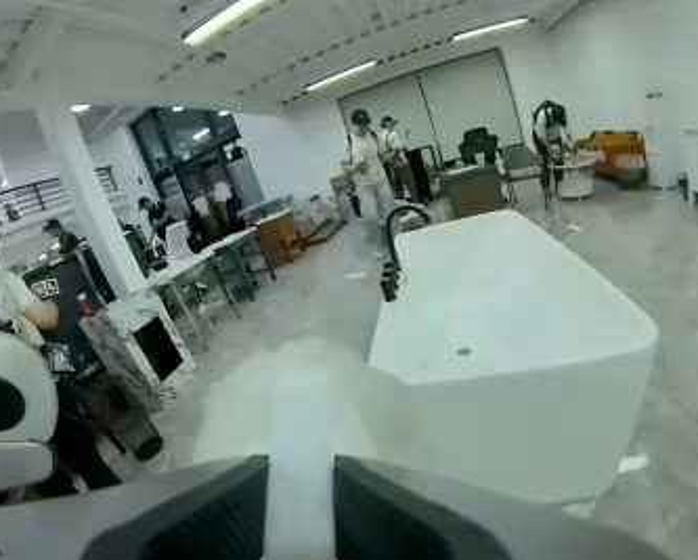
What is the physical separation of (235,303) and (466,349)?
2.598 meters

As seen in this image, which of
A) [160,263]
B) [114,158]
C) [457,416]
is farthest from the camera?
[114,158]

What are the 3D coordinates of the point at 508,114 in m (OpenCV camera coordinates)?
(3.075, -3.139, 5.540)

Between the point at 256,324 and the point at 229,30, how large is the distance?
3104mm

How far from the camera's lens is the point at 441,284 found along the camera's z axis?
2002mm

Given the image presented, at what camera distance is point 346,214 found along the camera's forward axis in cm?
651.5

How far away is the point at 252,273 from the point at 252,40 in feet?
9.977

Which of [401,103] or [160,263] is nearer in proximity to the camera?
[160,263]

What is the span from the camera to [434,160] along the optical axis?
6088 mm

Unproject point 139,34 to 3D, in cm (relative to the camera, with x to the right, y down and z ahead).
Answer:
(-175.3, -224.2, 206.8)

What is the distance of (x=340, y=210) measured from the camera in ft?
21.328

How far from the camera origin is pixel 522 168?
363.0cm

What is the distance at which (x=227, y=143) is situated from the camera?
6247mm

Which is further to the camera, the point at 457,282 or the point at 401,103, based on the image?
the point at 401,103

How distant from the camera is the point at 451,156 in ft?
19.782

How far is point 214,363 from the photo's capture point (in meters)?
2.366

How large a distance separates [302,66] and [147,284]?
423.8 cm

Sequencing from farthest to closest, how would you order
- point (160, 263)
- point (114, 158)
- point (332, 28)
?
point (114, 158) → point (332, 28) → point (160, 263)

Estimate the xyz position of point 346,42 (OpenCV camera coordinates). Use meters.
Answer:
(0.067, -3.554, 4.225)

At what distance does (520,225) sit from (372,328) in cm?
114.0

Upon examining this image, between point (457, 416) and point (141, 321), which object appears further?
point (141, 321)

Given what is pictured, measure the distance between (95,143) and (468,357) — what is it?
10.184 m

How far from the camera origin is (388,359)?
0.845 metres
